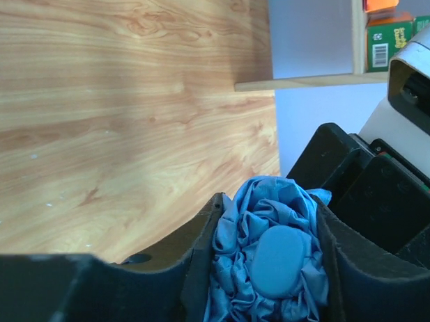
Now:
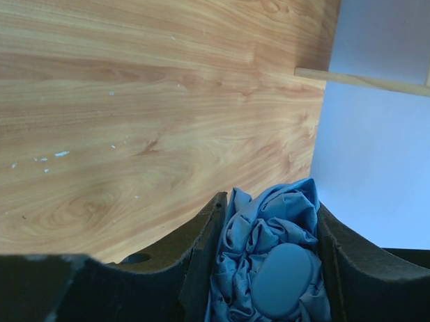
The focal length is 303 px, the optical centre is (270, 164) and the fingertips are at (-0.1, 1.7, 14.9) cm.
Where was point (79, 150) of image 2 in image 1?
[11, 217]
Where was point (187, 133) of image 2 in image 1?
[129, 173]
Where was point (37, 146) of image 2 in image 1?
out of view
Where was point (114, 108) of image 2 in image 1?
[41, 170]
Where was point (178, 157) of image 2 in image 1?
[125, 198]
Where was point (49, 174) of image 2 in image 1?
out of view
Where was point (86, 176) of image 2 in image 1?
[25, 239]
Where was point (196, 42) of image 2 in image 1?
[116, 87]
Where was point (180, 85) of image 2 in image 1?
[109, 131]
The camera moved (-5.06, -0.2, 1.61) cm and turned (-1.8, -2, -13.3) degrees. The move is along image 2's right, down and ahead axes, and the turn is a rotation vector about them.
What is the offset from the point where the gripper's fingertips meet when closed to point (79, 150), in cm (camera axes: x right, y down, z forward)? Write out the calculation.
In image 1: (11, 217)
Lens distortion: small
With the camera's turn undone = (11, 217) rotated by (1.8, 2, 13.3) degrees = (25, 148)
Parallax in x = 25 - 79 = -54 px
Pixels from centre = 25 - 270 = -245 px
Depth = (focal length * move right - pixels from centre * move ahead) / parallax = (303 * (-5.06) - (-245) * 1.61) / (-54) = (-1533.18 - (-394.45)) / (-54) = -1138.73 / (-54) = 21.1 cm
Right of the camera ≈ -13.5 cm
Down from the camera ≈ -1.0 cm
From the fingertips = (right, down, depth) - fingertips = (-13.5, -1.0, 21.1) - (-0.1, 1.7, 14.9) = (-13.4, -2.7, 6.2) cm
If I closed now, would that point be between the fingertips? no
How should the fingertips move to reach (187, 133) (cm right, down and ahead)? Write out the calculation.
In image 1: (129, 173)
Lens distortion: small
With the camera's turn undone = (129, 173) rotated by (1.8, 2, 13.3) degrees = (144, 132)
Parallax in x = 144 - 187 = -43 px
Pixels from centre = 144 - 270 = -126 px
Depth = (focal length * move right - pixels from centre * move ahead) / parallax = (303 * (-5.06) - (-126) * 1.61) / (-43) = (-1533.18 - (-202.86)) / (-43) = -1330.32 / (-43) = 30.9 cm
Right of the camera = (x - centre x) * depth / focal length = (187 - 270) * 30.9 / 303 = -8.5 cm
Down from the camera = (y - centre y) * depth / focal length = (133 - 164) * 30.9 / 303 = -3.2 cm
From the fingertips = (right, down, depth) - fingertips = (-8.5, -3.2, 30.9) - (-0.1, 1.7, 14.9) = (-8.4, -4.9, 16.0) cm
If I closed now, would that point be between the fingertips? no
